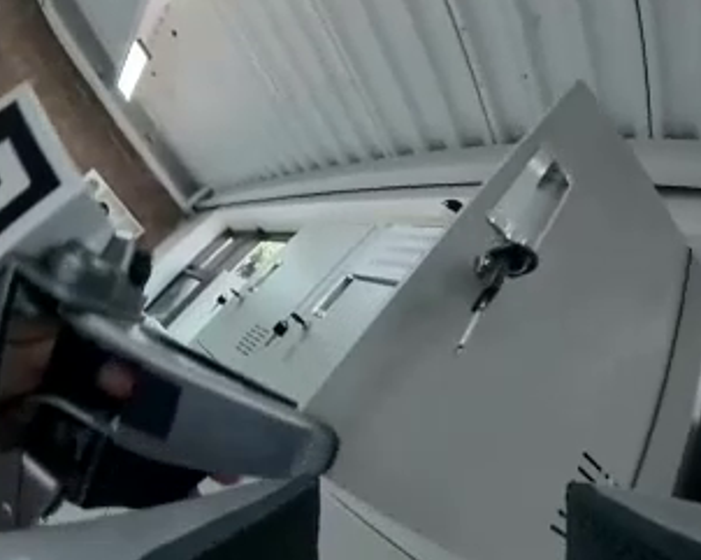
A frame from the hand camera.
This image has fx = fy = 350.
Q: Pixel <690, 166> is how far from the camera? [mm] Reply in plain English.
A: Depth: 817mm.
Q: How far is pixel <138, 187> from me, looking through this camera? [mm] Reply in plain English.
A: Around 4427mm.
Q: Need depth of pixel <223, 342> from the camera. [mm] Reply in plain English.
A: That's 719mm.
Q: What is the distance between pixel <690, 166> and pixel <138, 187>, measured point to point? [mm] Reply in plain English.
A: They're about 5371mm apart.
